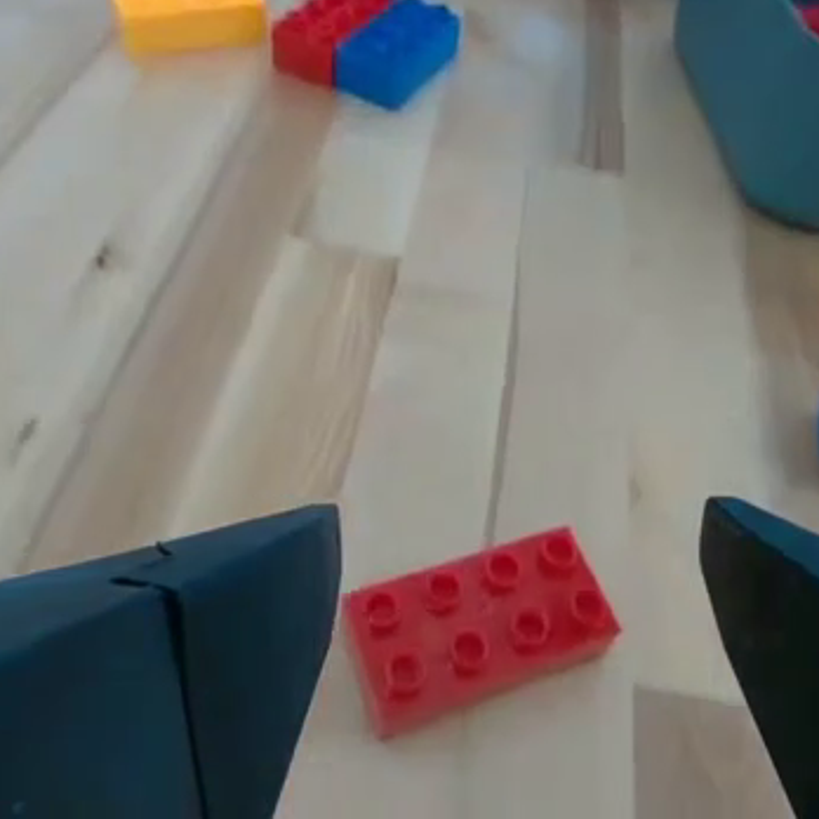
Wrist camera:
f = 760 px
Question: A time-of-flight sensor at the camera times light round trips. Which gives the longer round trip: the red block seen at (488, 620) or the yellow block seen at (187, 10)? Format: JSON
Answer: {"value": "the yellow block"}

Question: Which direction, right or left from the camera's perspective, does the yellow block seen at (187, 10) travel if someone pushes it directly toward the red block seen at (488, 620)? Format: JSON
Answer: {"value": "right"}

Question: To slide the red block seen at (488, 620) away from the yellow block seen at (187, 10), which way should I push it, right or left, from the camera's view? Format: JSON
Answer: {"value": "right"}

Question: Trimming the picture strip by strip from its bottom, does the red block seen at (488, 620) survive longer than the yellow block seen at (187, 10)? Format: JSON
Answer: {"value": "no"}

